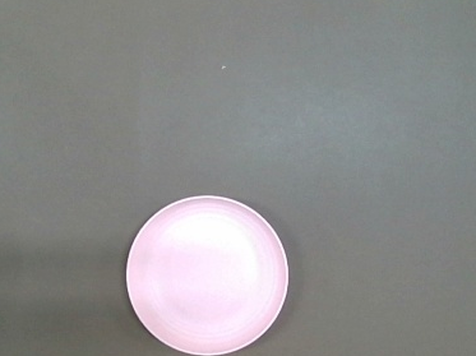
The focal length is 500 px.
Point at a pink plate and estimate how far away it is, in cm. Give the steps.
Location: (208, 268)
Edge pixels: (126, 276), (287, 276)
Span in pixels = 287 − 126 = 161 px
Actual span ≈ 19.6 cm
Distance = focal length × actual span ÷ span in pixels = 500 × 19.6 ÷ 161 = 60.9 cm
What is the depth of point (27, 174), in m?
0.619
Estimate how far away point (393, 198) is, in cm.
61.5
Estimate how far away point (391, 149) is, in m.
0.611
